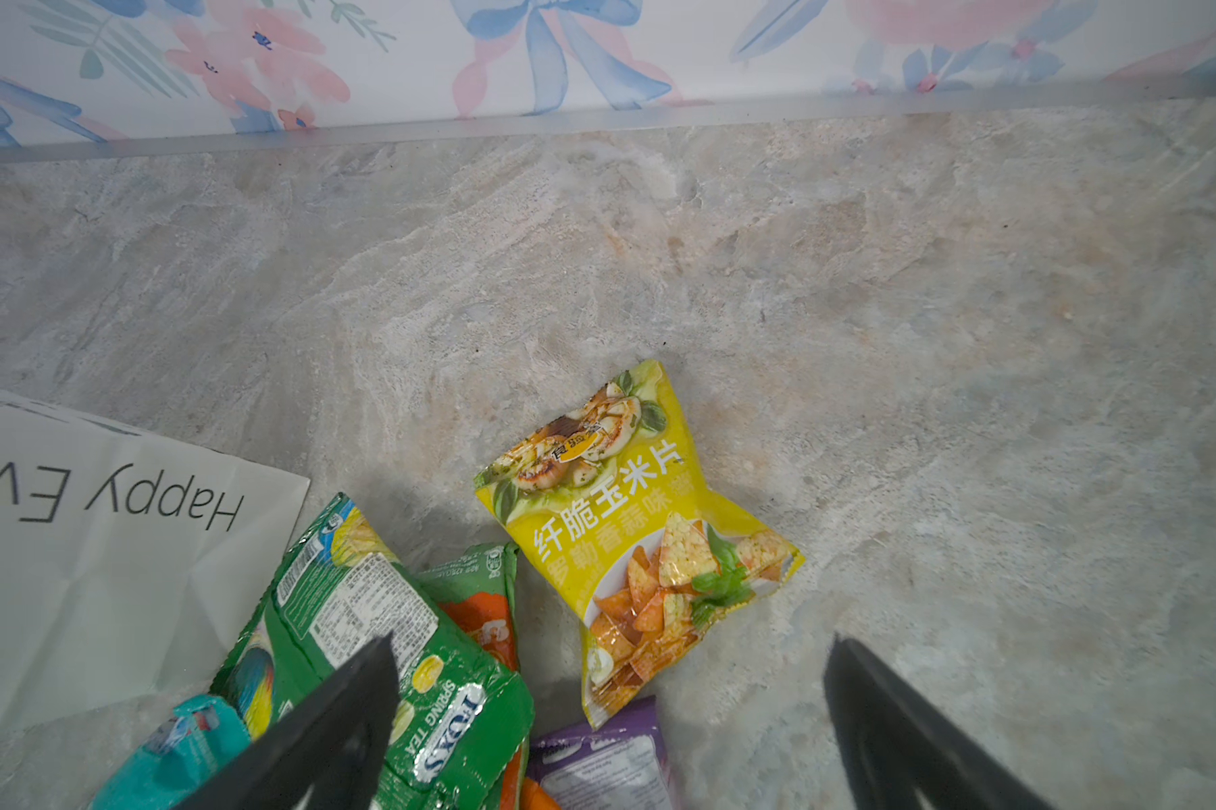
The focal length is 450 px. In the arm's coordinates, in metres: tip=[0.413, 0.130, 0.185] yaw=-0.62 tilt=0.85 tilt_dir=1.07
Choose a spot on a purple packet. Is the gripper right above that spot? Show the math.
Purple packet: at (605, 769)
Spot straight below the gripper: (644, 625)
Offset right in the picture ≈ -0.021 m
Offset up in the picture ≈ -0.059 m
Picture right, in the arm's axes = (cos(yaw), sin(yaw)) = (cos(-0.62), sin(-0.62)) = (0.814, -0.581)
Picture up, in the arm's axes = (-sin(yaw), cos(yaw)) = (0.581, 0.814)
Move = offset right × picture right + offset up × picture up = -0.021 × (0.814, -0.581) + (-0.059) × (0.581, 0.814) = (-0.051, -0.036) m
New position = tip + move = (0.413, 0.130) + (-0.051, -0.036) = (0.362, 0.094) m
Length of the move = √((-0.051)² + (-0.036)²) = 0.062 m
Lined up (within 0.02 m)? 0.062 ≥ 0.02, so no
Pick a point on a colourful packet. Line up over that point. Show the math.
Colourful packet: at (650, 555)
Spot straight below the gripper: (644, 625)
Offset right in the picture ≈ 0.004 m
Offset up in the picture ≈ 0.029 m
Picture right, in the arm's axes = (cos(yaw), sin(yaw)) = (cos(-0.62), sin(-0.62)) = (0.814, -0.581)
Picture up, in the arm's axes = (-sin(yaw), cos(yaw)) = (0.581, 0.814)
Move = offset right × picture right + offset up × picture up = 0.004 × (0.814, -0.581) + 0.029 × (0.581, 0.814) = (0.020, 0.021) m
New position = tip + move = (0.413, 0.130) + (0.020, 0.021) = (0.433, 0.151) m
Length of the move = √(0.020² + 0.021²) = 0.029 m
Already lined up (within 0.02 m)? 0.029 ≥ 0.02, so no
